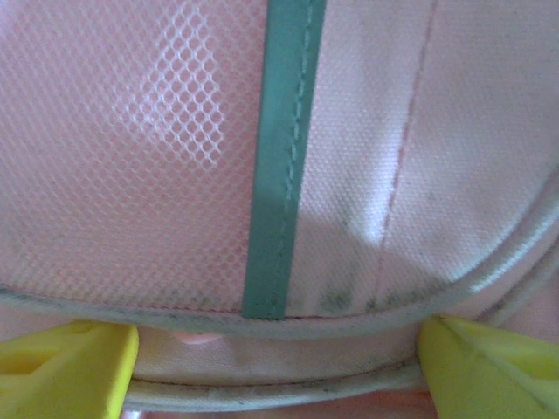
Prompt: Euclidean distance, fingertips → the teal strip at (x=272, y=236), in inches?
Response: 1.3

